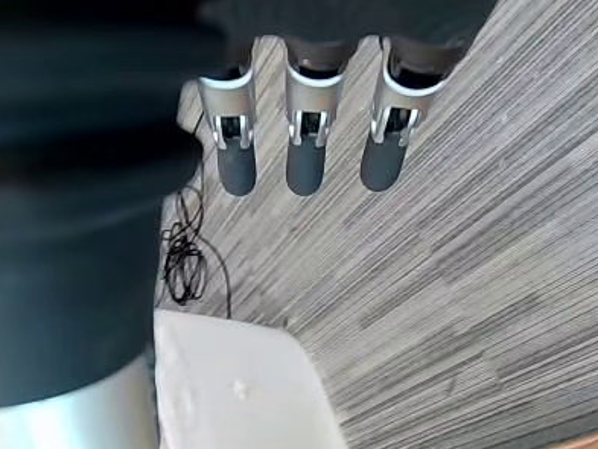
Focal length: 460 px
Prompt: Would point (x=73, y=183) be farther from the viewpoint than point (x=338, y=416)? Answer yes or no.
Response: no

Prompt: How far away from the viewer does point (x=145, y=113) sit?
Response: It's about 6.4 cm away.

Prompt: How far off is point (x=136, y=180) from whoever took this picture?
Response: Maybe 7.1 cm.

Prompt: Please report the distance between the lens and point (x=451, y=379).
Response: Looks like 84.6 cm.

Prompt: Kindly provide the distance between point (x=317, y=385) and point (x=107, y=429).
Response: Roughly 103.2 cm in a straight line.

